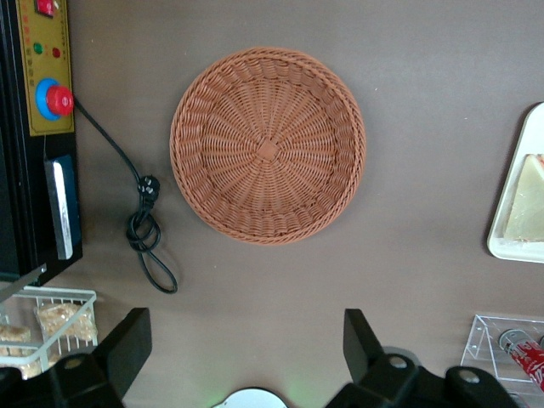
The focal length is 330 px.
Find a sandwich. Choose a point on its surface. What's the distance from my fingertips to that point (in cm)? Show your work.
Where the fingertips would meet: pixel (249, 314), depth: about 16.3 cm
Sandwich: pixel (527, 200), depth: about 54.2 cm
Ahead = object depth - fingertip depth = 54.2 - 16.3 = 37.9 cm
Right of the fingertips: about 43.1 cm
Down from the fingertips: about -6.6 cm
Total distance = sqrt(ahead^2 + right^2 + down^2) = sqrt(37.9^2 + 43.1^2 + (-6.6)^2) = 57.8 cm
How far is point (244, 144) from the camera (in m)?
0.533
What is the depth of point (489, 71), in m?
0.499
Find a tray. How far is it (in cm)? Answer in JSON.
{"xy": [509, 242], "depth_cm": 56.8}
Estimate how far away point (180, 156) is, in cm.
51.0
